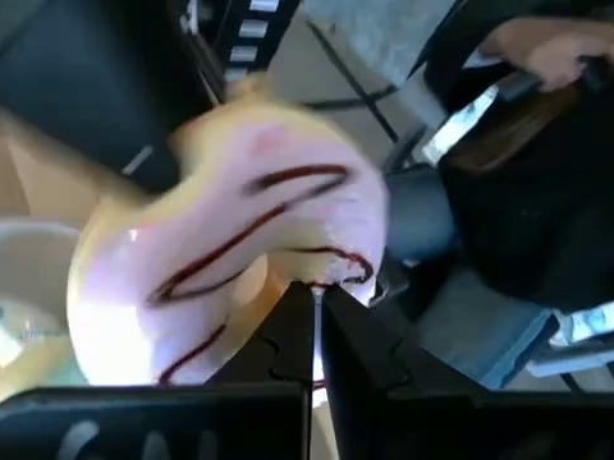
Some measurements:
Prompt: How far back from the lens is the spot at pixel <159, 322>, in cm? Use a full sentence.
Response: The spot at pixel <159, 322> is at a depth of 9.8 centimetres.

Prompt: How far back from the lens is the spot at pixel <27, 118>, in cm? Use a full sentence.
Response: The spot at pixel <27, 118> is at a depth of 7.6 centimetres.

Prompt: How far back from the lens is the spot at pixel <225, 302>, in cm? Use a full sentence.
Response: The spot at pixel <225, 302> is at a depth of 10.7 centimetres.

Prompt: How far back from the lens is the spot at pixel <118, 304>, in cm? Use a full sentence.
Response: The spot at pixel <118, 304> is at a depth of 9.2 centimetres.

